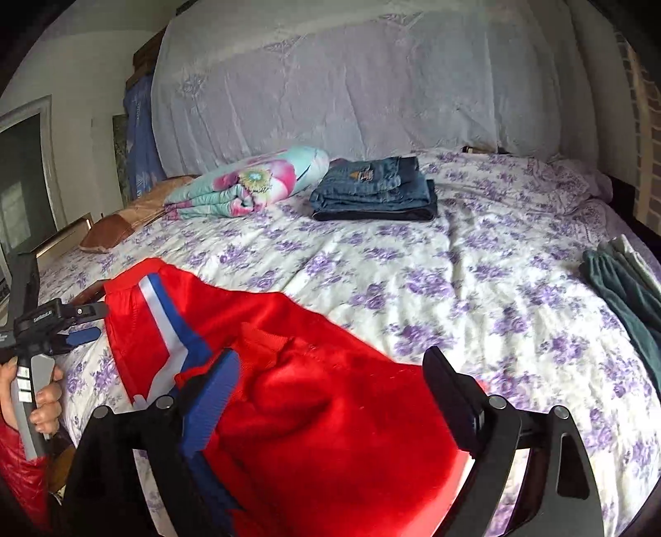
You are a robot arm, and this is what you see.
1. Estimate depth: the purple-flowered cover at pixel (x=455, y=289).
I'd say 27 centimeters.
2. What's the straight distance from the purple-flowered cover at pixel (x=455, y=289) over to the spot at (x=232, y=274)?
It comes to 31 centimeters.
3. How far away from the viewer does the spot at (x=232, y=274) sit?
It's roughly 36 centimeters from the lens.
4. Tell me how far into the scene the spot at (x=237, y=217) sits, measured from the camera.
It's 58 centimeters away.
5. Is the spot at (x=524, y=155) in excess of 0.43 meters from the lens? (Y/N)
Y.
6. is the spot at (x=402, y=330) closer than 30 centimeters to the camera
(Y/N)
Y.
